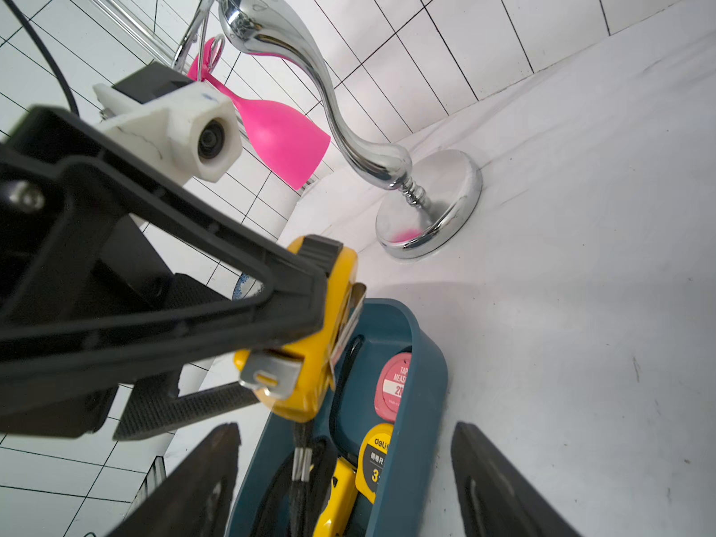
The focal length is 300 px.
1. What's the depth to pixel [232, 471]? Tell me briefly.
3.4 inches.
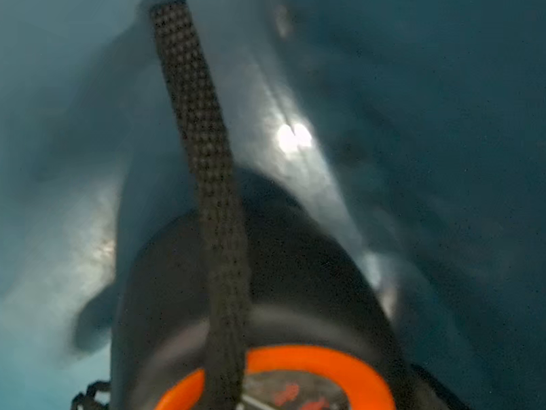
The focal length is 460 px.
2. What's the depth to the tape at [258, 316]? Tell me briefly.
3.2 inches.
